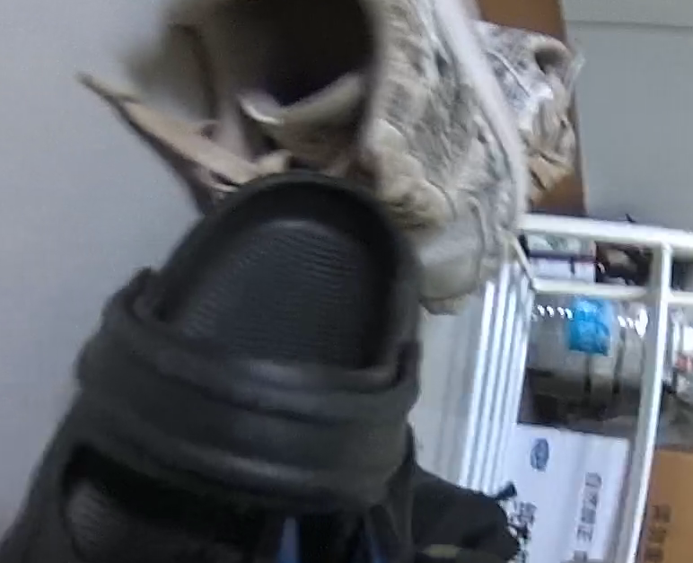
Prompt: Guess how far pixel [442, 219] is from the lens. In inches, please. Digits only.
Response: 13.4

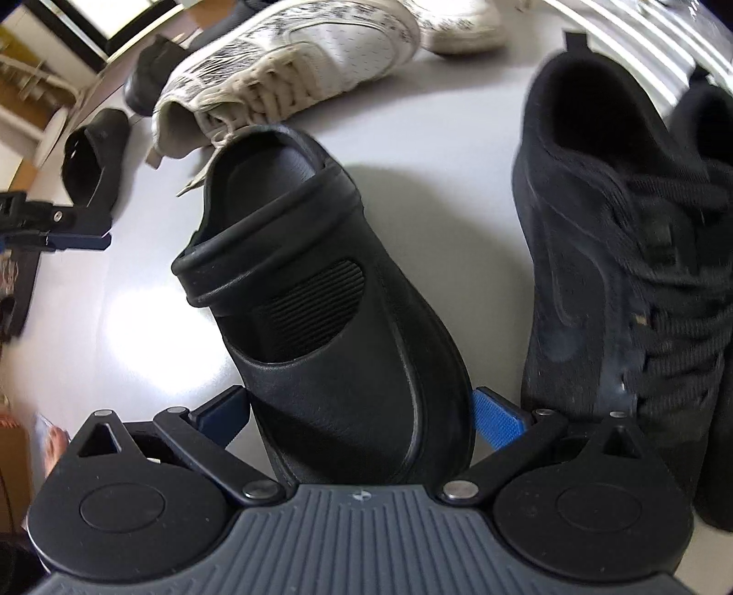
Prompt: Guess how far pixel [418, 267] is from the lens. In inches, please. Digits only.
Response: 8.5

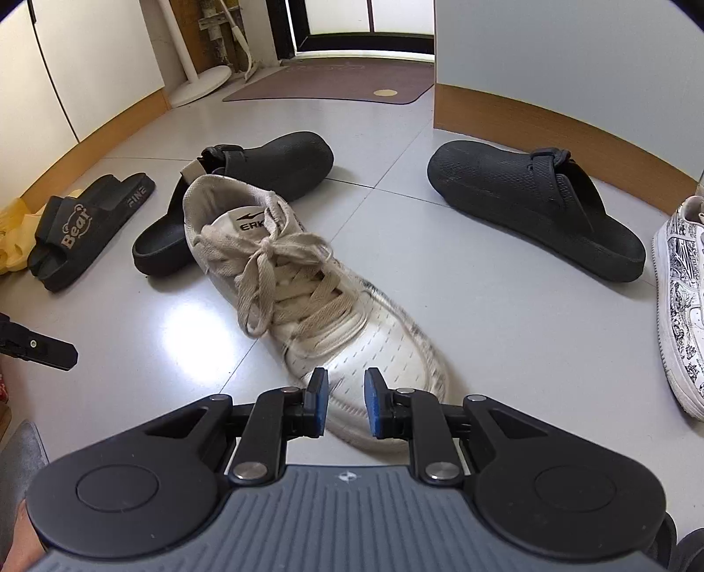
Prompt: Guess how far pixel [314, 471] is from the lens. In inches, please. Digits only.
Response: 2.3

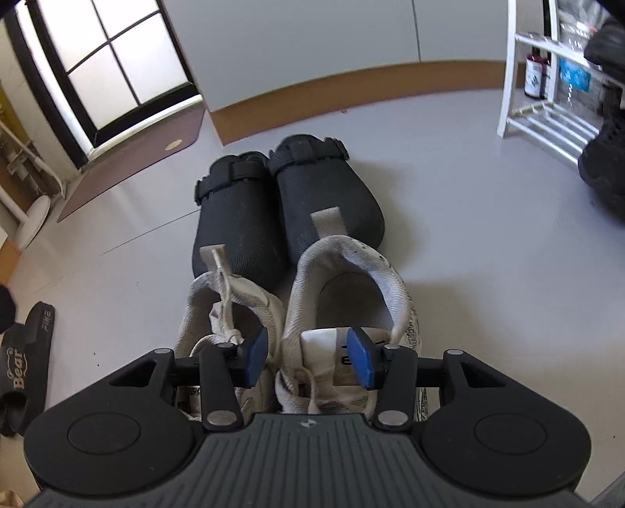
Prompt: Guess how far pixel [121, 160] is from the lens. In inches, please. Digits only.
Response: 31.3

